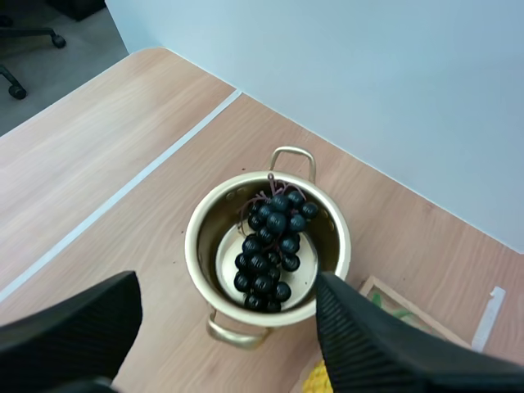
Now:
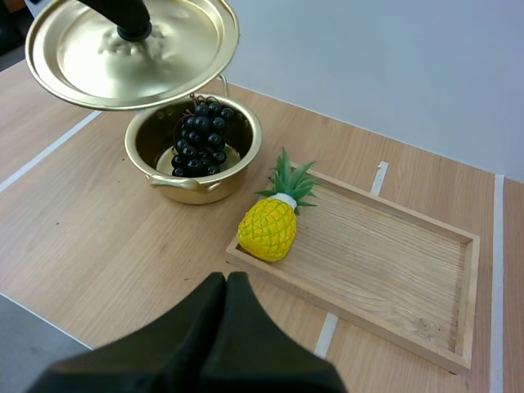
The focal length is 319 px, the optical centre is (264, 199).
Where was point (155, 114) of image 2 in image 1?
[224, 196]
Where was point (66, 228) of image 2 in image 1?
hidden
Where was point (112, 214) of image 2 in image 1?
[162, 310]
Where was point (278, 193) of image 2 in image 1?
hidden
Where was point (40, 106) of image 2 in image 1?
[104, 143]
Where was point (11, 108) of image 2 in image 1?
[77, 142]
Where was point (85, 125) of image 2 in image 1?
[147, 176]
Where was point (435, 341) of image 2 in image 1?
out of view
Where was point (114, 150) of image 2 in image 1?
[173, 216]
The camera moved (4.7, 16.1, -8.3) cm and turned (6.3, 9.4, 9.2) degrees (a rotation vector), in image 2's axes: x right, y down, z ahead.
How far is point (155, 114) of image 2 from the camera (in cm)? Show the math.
In image 1: (224, 196)
Lens distortion: small
Corrected for the turn = (224, 196) rotated by (-6.3, -9.4, -9.2) degrees = (172, 243)
Shift in y = 243 − 114 = 129 px
Pixels from centre = 243 − 199 = 44 px
Depth = (focal length × move down − pixels from centre × move ahead) ÷ shift = (319 × 16.1 − 44 × (-8.3)) ÷ 129 = (5135.9 − (-365.2)) ÷ 129 = 5501.1 ÷ 129 = 42.6 cm
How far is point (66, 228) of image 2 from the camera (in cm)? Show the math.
In image 1: hidden, so can't triangulate
Depth by eye ≈ 38.3 cm
